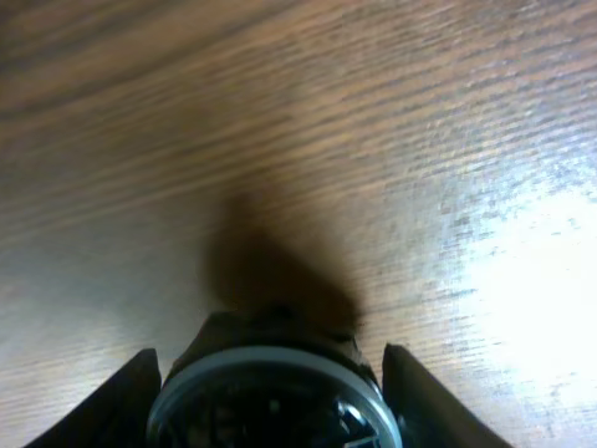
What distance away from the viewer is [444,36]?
0.09 meters

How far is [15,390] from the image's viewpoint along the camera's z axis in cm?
12.2

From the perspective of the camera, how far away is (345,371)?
0.235 ft

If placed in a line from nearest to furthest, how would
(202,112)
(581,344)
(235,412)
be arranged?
(235,412) → (202,112) → (581,344)

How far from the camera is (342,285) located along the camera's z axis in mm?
106

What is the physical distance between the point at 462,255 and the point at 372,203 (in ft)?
0.09

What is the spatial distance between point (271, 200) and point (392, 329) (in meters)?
0.05

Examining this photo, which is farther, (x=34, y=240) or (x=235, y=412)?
(x=34, y=240)

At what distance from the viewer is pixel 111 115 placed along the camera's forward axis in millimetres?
91

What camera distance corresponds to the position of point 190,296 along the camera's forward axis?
109 mm

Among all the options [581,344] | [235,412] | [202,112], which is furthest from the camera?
[581,344]

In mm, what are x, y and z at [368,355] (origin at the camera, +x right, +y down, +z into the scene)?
(19, 36, 114)

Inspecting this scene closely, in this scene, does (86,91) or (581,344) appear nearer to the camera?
(86,91)

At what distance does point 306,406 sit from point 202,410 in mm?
18

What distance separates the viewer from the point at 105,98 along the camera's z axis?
0.09 meters

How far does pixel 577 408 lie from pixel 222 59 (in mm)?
132

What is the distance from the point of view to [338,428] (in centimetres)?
7.0

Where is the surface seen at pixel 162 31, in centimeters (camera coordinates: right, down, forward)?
(-3.0, -4.2, 8.5)

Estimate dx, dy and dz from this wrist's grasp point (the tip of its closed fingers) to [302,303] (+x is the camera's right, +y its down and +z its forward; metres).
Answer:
(0.011, -0.013, 0.014)

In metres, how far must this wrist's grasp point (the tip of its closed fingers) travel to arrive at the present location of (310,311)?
0.02

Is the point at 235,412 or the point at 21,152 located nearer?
the point at 235,412

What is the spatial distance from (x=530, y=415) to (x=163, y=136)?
126 mm

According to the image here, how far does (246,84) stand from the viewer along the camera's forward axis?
0.09m

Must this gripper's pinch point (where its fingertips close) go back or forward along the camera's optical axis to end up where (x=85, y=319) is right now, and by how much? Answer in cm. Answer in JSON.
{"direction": "forward", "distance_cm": 1.7}

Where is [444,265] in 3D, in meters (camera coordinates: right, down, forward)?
(0.036, 0.010, 0.104)

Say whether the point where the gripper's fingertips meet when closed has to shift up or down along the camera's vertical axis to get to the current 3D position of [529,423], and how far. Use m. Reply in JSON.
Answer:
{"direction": "down", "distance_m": 0.023}
